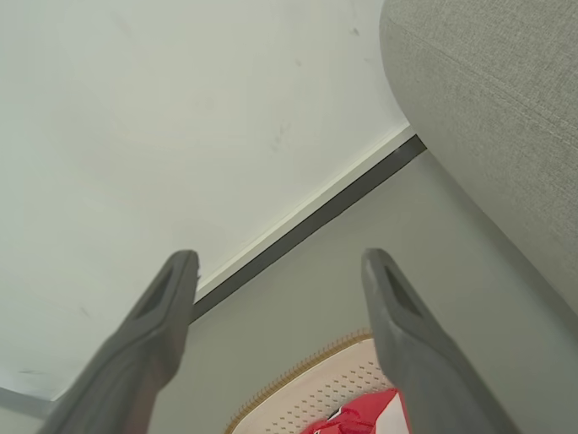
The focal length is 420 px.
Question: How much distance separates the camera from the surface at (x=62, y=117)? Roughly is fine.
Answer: 618 millimeters.

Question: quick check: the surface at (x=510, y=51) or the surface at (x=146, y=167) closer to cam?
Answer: The surface at (x=510, y=51).

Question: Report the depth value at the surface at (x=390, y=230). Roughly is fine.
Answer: 688 millimeters.

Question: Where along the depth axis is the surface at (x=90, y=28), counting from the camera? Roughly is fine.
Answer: 557 millimeters.

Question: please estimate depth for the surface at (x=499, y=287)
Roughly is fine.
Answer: 513 millimeters.

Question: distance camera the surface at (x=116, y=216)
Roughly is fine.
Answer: 728 millimeters.

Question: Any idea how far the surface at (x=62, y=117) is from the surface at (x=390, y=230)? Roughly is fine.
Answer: 541 millimeters.

